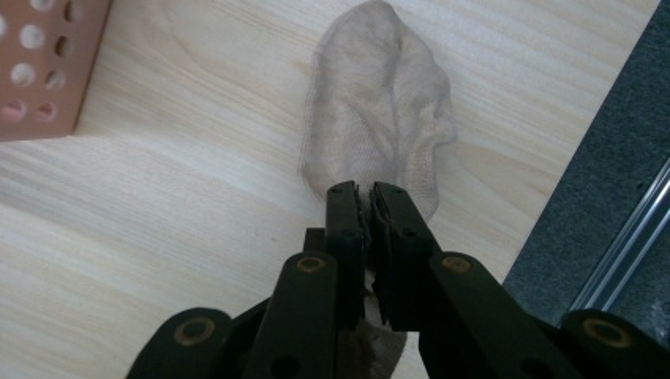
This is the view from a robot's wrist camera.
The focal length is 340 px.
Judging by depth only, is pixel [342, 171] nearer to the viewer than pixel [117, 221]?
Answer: yes
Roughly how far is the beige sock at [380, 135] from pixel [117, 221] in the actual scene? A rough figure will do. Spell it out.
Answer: fifteen centimetres
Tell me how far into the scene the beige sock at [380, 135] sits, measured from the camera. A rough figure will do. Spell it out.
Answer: fourteen centimetres
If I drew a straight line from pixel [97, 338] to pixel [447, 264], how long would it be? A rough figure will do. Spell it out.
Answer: twenty-two centimetres
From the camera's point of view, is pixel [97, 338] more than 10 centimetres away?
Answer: yes
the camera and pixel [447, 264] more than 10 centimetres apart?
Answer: no
